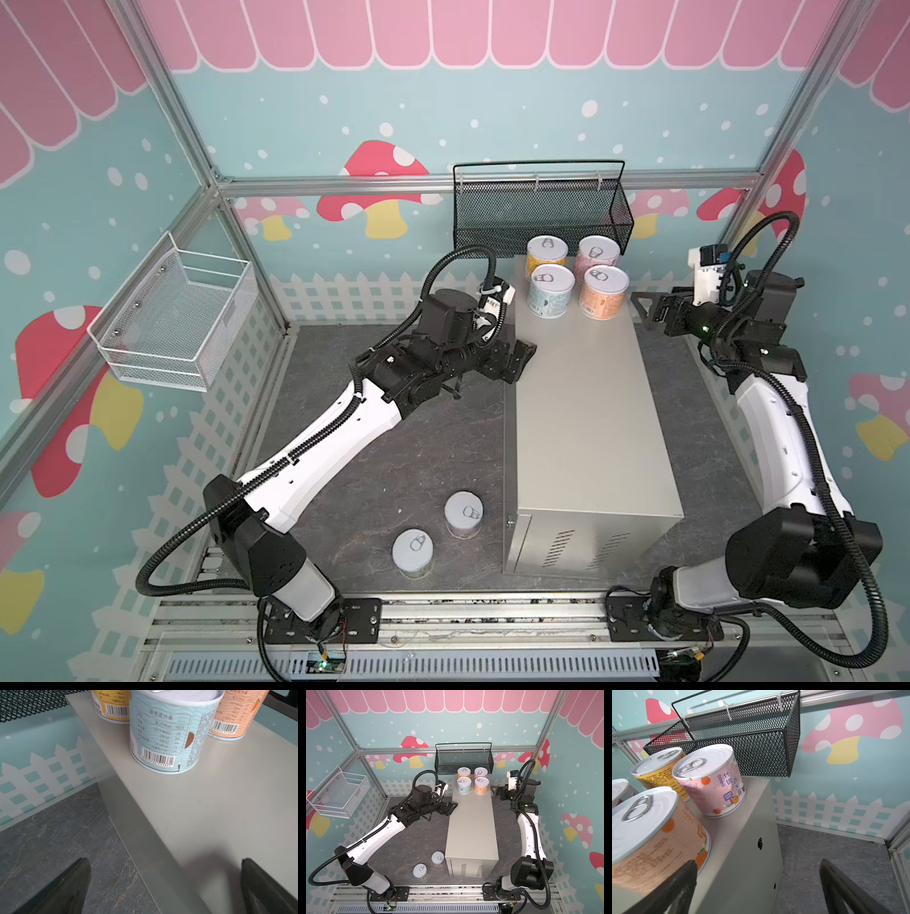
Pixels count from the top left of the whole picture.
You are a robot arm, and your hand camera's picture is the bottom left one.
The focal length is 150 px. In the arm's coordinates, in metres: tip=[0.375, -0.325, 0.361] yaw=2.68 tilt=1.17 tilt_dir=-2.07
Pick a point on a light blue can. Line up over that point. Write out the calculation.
Light blue can: at (171, 720)
Spot straight below the gripper: (147, 906)
Offset right in the image ~ 0.002 m
Offset up in the image ~ 0.077 m
Image right, in the arm's axes = (cos(yaw), sin(yaw)) = (cos(2.68), sin(2.68)) = (-0.895, 0.445)
Image up, in the arm's axes = (-sin(yaw), cos(yaw)) = (-0.445, -0.895)
Move = offset right * image right + offset up * image up = 0.002 * (-0.895, 0.445) + 0.077 * (-0.445, -0.895) = (-0.036, -0.068) m
New position = tip + move = (0.375, -0.325) + (-0.036, -0.068) = (0.339, -0.393) m
Distance to move = sqrt((-0.036)**2 + (-0.068)**2) = 0.077 m
Lined up before moving (within 0.02 m)? 0.077 >= 0.02, so no
